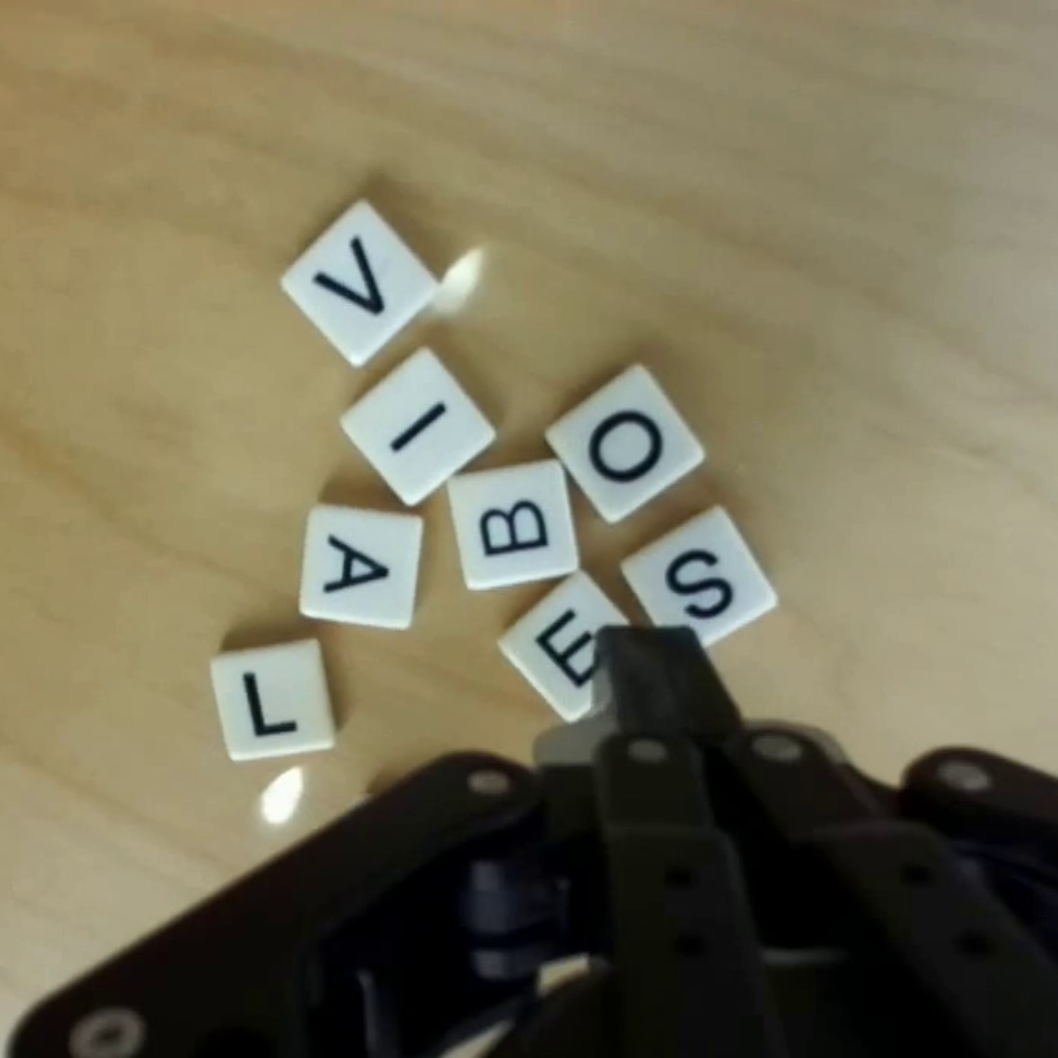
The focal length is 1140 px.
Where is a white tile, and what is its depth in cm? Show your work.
Position in the image: (623, 442)
Edge pixels: (575, 479), (675, 409)
Span in pixels = sqrt((675 - 575)^2 + (479 - 409)^2) = 122 px
Physical span: about 1.9 cm
Distance = focal length * physical span / span in pixels = 1140 * 1.9 / 122 = 17.8 cm
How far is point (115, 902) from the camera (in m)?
0.204
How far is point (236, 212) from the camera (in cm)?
18.1
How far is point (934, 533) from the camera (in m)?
0.182
